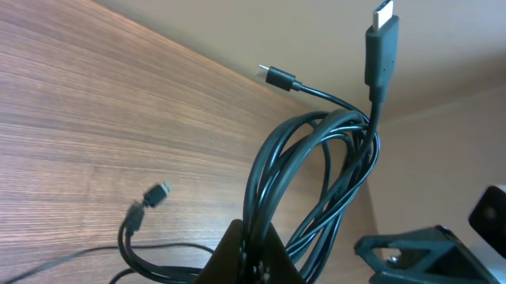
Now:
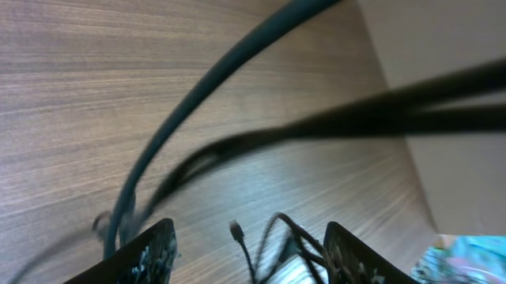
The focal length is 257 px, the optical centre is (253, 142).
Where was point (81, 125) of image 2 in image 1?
[176, 187]
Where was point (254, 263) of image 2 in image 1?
out of view
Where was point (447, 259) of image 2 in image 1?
out of view
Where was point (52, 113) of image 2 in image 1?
[162, 174]
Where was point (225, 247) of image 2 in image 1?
out of view
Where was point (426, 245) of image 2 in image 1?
out of view
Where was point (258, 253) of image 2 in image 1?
out of view
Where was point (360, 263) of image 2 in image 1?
on the gripper
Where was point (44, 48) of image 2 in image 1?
[169, 130]
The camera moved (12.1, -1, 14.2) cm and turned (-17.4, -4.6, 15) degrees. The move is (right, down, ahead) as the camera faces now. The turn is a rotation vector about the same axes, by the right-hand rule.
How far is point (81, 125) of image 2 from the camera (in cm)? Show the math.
Same point in image 1: (176, 187)
Lens distortion: small
Without the rotation = (176, 187) rotated by (17.4, 4.6, -15) degrees = (203, 124)
Shift in x = 203 - 81 = 122 px
Pixels from centre = 203 - 253 = -50 px
Depth = (focal length · move right - pixels from centre · move ahead) / shift = (257 · 12.1 - (-50) · 14.2) / 122 = (3109.7 - (-710)) / 122 = 3819.7 / 122 = 31.3 cm
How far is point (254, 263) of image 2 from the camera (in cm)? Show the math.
Same point in image 1: out of view, so can't triangulate
Depth by eye ≈ 40.1 cm
